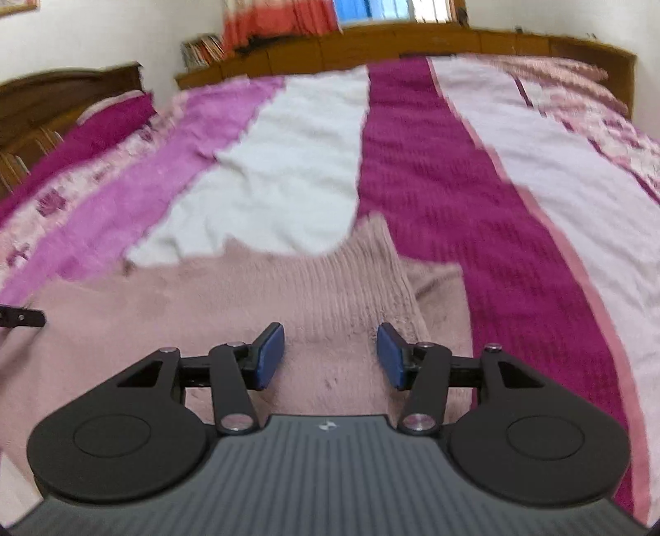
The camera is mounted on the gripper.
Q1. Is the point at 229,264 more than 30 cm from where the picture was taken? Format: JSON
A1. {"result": false}

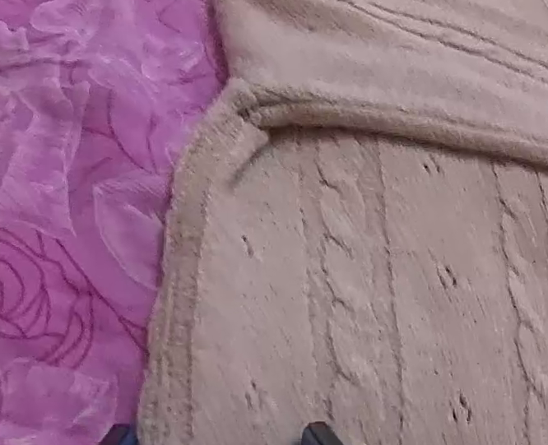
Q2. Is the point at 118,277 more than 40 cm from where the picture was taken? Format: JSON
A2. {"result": false}

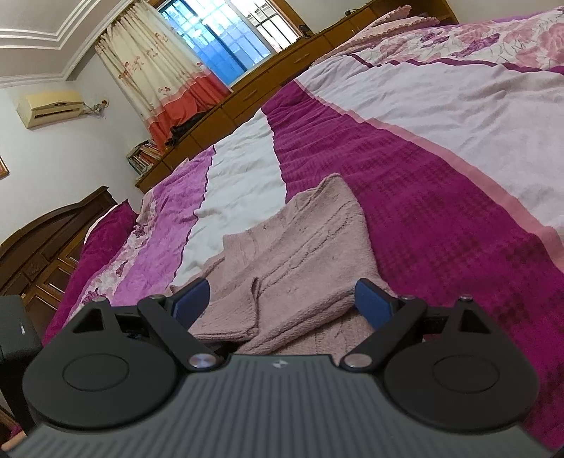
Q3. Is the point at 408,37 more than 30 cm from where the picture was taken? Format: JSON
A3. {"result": true}

